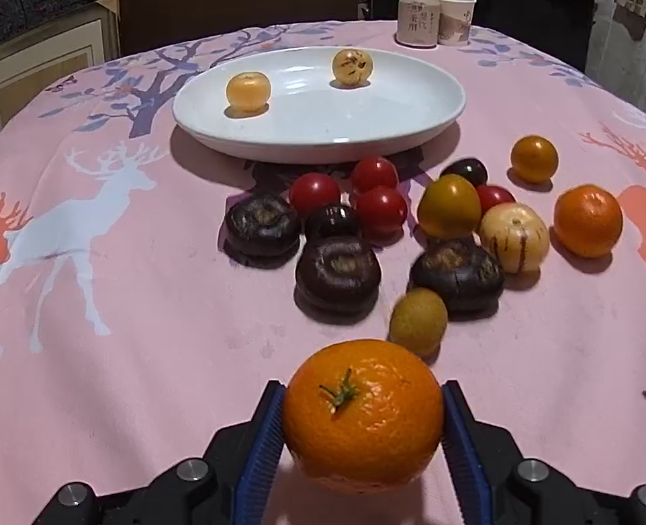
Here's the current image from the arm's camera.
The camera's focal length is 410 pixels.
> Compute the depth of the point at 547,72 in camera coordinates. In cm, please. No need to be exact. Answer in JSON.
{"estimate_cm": 50}
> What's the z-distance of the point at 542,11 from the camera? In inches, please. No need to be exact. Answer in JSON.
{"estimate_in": 50}
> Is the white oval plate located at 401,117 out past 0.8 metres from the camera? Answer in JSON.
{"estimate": false}
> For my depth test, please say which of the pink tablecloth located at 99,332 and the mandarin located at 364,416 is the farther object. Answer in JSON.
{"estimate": "pink tablecloth"}
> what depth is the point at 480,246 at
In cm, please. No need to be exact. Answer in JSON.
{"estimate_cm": 20}
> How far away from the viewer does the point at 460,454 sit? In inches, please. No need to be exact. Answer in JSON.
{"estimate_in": 3}
